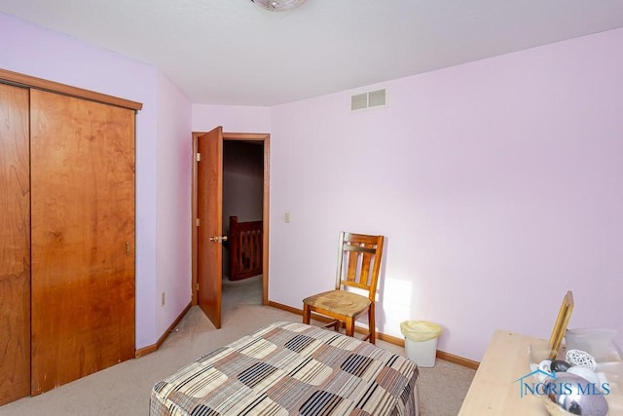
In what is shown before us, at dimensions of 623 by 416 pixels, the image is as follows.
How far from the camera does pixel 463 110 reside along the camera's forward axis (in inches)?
95.6

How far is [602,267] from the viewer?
1972 millimetres

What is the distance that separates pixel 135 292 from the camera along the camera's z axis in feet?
8.28

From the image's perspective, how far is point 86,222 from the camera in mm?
2215

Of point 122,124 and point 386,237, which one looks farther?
point 386,237

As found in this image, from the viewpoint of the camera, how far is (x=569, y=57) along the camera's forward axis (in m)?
2.04

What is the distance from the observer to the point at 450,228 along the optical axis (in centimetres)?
251

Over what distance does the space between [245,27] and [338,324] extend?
2.43 m

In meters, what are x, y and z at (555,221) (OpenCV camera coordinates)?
(1.64, 0.09, 2.11)

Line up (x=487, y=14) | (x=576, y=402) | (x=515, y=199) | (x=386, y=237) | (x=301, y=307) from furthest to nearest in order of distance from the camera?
1. (x=301, y=307)
2. (x=386, y=237)
3. (x=515, y=199)
4. (x=487, y=14)
5. (x=576, y=402)

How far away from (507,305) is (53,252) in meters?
3.15

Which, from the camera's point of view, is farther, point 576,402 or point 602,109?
point 602,109

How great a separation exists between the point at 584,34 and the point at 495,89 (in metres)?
0.53

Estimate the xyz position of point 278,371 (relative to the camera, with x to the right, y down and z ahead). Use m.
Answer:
(-0.14, 0.70, 1.35)

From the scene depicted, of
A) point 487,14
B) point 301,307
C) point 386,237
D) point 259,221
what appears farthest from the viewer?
point 259,221

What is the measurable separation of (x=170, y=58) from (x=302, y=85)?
44.0 inches

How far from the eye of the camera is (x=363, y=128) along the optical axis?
2.94 metres

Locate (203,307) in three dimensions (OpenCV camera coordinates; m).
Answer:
(-1.19, 1.10, 3.48)

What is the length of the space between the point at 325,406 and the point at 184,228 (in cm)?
269

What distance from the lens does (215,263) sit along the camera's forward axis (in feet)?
10.1

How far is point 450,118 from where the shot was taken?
249cm

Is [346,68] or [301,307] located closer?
[346,68]

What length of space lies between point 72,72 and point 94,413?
2.17 meters
